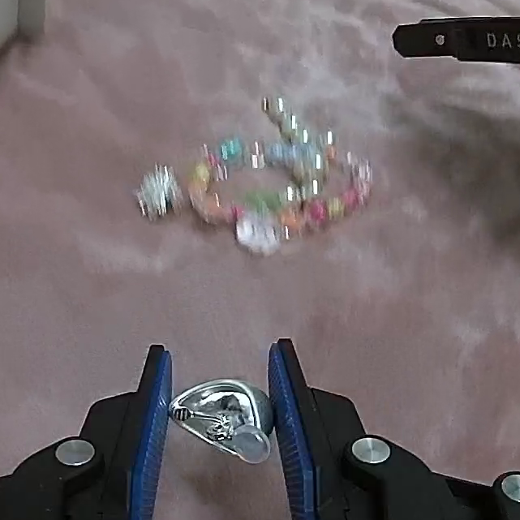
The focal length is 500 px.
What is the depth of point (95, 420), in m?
0.09
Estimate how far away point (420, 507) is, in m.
0.06
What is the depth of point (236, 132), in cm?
24.3
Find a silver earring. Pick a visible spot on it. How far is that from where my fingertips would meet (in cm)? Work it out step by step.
Where the fingertips would meet: pixel (212, 364), depth: about 13.1 cm
Silver earring: pixel (225, 418), depth: about 10.8 cm
Ahead = object depth - fingertip depth = 10.8 - 13.1 = -2.3 cm
Right of the fingertips: about 0.3 cm
Down from the fingertips: about 0.7 cm
Distance = sqrt(ahead^2 + right^2 + down^2) = sqrt((-2.3)^2 + 0.3^2 + 0.7^2) = 2.4 cm
